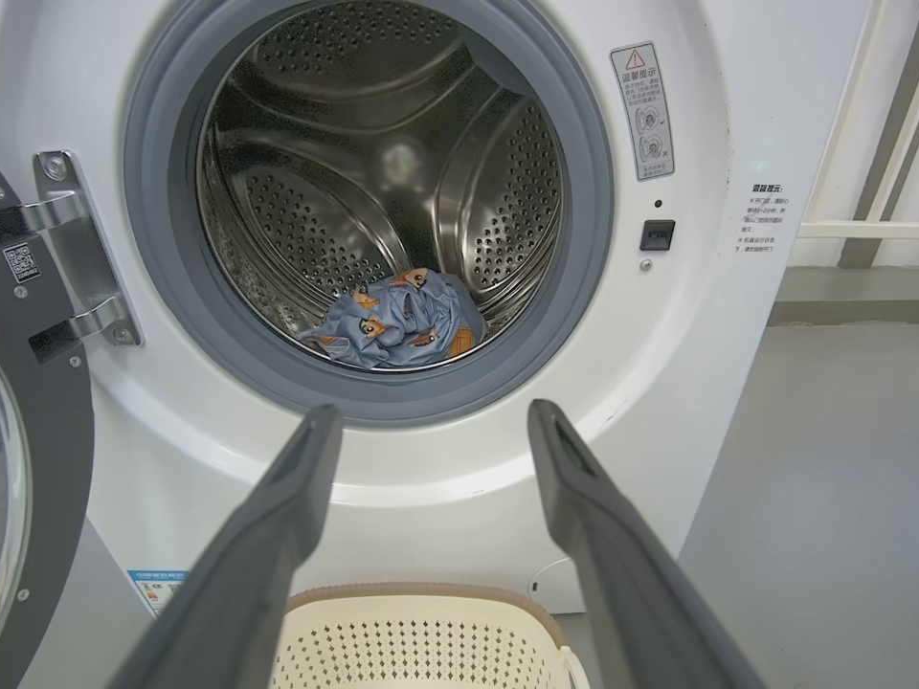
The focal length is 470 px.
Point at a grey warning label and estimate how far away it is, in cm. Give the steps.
Pixel: (634, 60)
Endpoints: (631, 46), (660, 177)
Size in pixels = √((660 - 631)² + (177 - 46)²) = 134 px
Physical size ≈ 8.1 cm
Distance = focal length · physical size / size in pixels = 470 · 8.1 / 134 = 28.4 cm
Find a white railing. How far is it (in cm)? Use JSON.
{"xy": [881, 231], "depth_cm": 120.1}
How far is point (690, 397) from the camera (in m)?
0.373
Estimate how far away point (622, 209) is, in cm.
31.8
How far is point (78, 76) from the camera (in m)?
0.263
